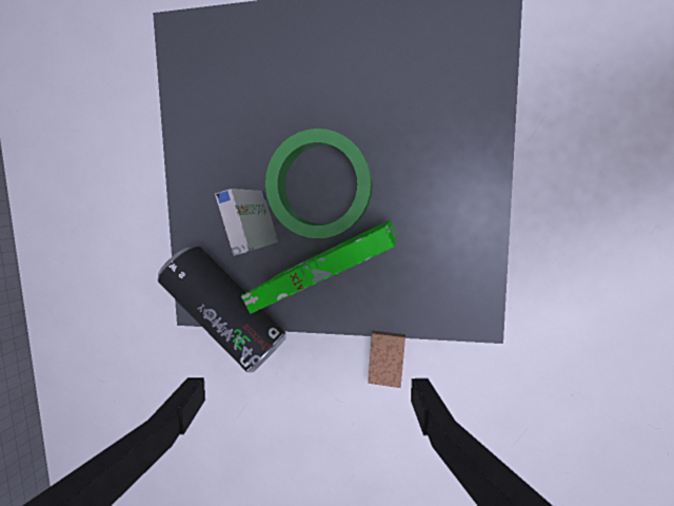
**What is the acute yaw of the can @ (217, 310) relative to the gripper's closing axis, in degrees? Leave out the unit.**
43

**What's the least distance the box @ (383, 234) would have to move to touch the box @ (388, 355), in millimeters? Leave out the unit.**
78

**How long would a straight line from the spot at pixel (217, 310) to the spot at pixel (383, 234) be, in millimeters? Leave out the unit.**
181

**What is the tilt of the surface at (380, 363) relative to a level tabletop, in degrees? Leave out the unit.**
0

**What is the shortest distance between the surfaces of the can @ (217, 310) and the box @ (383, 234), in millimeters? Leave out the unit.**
30

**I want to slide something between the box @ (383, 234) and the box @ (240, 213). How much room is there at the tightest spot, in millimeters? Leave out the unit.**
30

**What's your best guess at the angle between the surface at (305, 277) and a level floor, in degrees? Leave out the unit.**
0

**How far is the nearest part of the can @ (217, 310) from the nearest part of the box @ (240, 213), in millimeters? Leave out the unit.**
43

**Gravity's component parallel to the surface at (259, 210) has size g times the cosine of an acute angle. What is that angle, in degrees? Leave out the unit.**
0

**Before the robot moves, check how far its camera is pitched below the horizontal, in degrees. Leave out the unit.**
77

